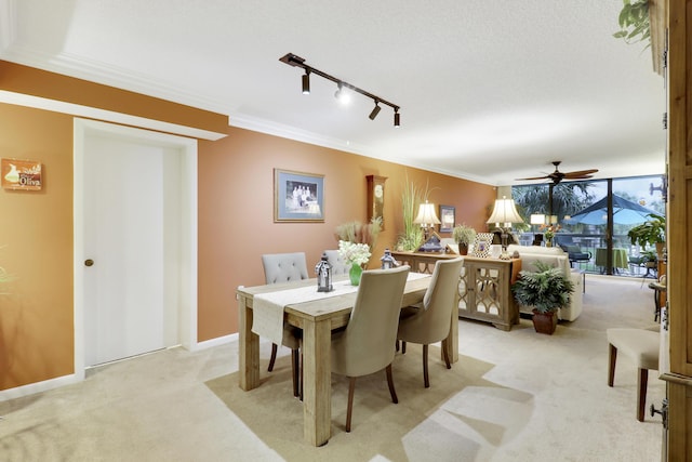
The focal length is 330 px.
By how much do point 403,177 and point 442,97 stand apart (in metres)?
2.81

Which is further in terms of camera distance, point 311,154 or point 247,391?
point 311,154

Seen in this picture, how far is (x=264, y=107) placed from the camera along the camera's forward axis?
3.40m

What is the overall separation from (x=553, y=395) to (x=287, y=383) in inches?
79.8

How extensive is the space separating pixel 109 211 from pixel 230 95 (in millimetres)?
1542

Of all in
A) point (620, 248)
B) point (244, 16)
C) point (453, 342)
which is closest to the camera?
point (244, 16)

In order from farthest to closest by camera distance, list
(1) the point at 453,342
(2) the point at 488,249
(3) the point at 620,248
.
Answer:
(3) the point at 620,248 > (2) the point at 488,249 > (1) the point at 453,342

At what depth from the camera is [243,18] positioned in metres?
1.93

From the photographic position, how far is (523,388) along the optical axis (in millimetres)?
2539

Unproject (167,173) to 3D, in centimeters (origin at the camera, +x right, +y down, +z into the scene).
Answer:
(-183, -58, 335)

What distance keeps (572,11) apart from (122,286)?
403 centimetres

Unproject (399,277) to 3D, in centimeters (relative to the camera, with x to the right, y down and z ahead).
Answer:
(35, 30, 212)

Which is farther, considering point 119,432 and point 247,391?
point 247,391

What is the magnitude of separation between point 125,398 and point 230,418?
885mm

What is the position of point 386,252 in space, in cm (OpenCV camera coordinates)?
(38, 20, 305)

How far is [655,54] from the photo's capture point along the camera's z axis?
1351mm

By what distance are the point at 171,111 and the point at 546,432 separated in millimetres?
3709

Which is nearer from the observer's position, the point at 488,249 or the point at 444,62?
the point at 444,62

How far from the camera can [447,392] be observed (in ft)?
8.18

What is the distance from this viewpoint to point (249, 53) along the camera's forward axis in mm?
2320

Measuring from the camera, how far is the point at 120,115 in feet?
8.72

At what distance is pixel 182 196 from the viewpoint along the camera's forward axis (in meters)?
3.38

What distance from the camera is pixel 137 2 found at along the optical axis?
70.5 inches
